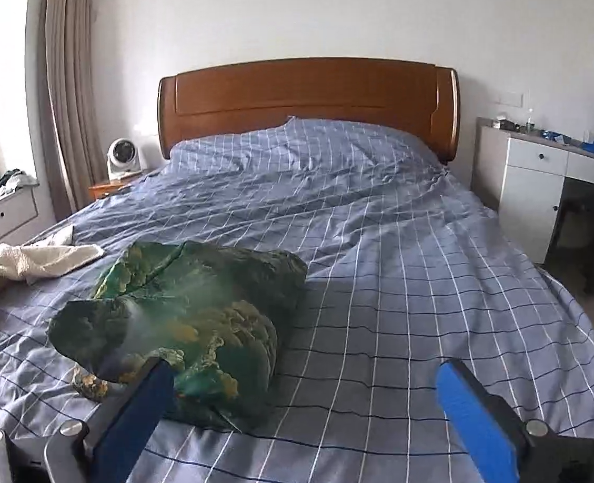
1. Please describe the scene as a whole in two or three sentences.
A bed with a curved wooden headboard and greyish-blue checked bedding fills most of the view, with a green patterned fabric item and a piece of cream cloth lying on it. A curtain and a rounded white device on a bedside surface are on the left, while a white desk or cabinet with small items on top stands on the right. Two black and blue gripper fingers extend into the view from the bottom.
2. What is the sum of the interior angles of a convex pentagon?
540 degrees
3. Depth reading at the bed at (x=414, y=320)? A rough figure will do.
The bed at (x=414, y=320) sits about 48 centimeters away.
4. What is the true 3D distance from the spot at (x=101, y=122) to the bed at (x=414, y=320)? A rough figure will do.
Roughly 249 centimeters in a straight line.
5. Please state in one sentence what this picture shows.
The picture shows a bedroom in which a green patterned fabric item lies on a bed with checked bedding, with two gripper fingers visible at the lower edge.
